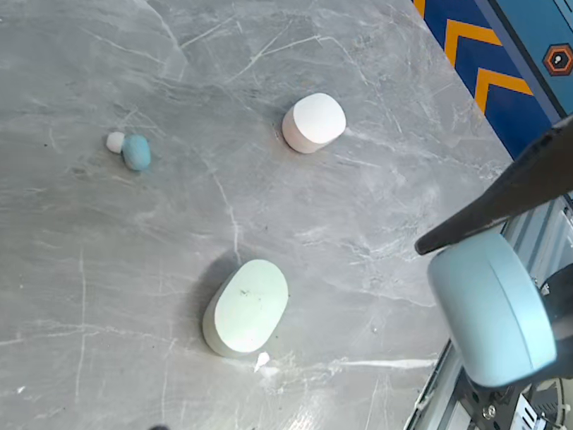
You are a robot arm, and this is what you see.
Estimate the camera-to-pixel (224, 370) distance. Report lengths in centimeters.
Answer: 32 cm
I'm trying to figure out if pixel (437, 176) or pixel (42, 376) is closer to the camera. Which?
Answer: pixel (42, 376)
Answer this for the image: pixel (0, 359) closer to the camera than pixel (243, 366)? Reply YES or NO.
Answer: YES
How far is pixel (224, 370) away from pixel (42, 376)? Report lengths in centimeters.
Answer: 9 cm
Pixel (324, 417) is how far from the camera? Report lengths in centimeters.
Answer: 35 cm
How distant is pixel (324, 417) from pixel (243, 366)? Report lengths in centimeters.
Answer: 7 cm
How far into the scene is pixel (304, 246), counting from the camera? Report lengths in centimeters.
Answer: 38 cm
